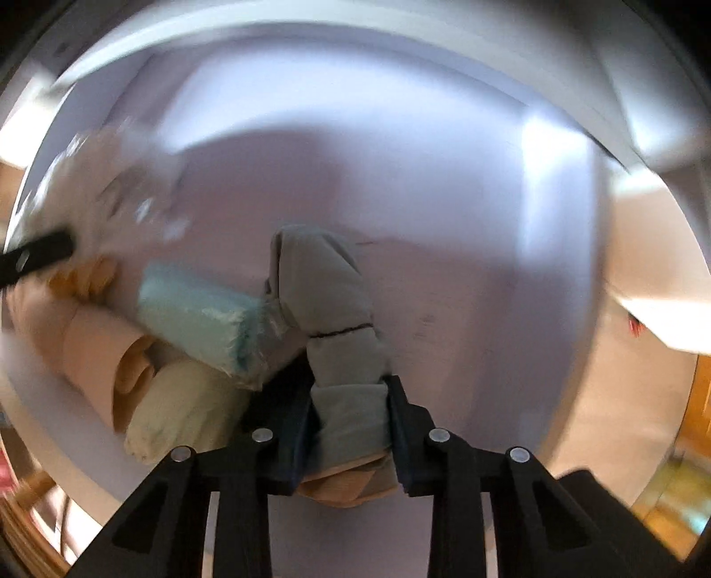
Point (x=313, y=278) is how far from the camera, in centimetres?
10.1
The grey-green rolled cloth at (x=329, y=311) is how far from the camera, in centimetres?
10.3
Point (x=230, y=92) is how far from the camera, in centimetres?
16.5
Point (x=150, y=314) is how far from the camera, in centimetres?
12.3
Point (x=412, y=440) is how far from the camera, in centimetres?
8.2
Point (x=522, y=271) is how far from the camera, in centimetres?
16.3
